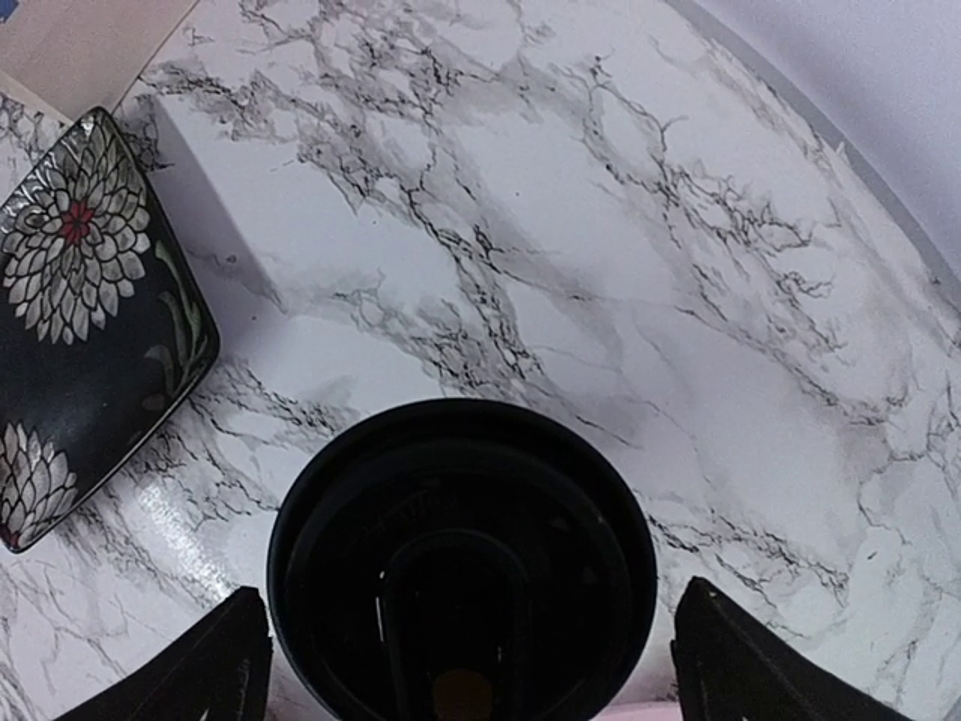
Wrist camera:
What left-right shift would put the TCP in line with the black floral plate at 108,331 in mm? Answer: 184 left
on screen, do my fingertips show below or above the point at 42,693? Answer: above
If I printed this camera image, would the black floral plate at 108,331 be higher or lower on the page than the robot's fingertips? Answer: higher
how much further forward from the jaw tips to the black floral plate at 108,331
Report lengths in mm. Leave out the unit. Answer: 144
